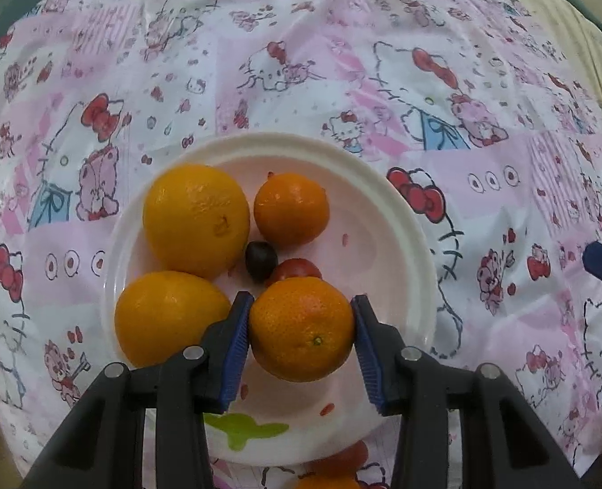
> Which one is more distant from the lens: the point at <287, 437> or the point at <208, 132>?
The point at <208, 132>.
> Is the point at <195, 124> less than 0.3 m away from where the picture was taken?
Yes.
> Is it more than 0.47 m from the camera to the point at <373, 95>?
No.
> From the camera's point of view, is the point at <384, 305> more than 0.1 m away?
Yes.
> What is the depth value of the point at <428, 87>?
Approximately 0.205 m.
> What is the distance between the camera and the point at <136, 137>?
Approximately 0.170 m.
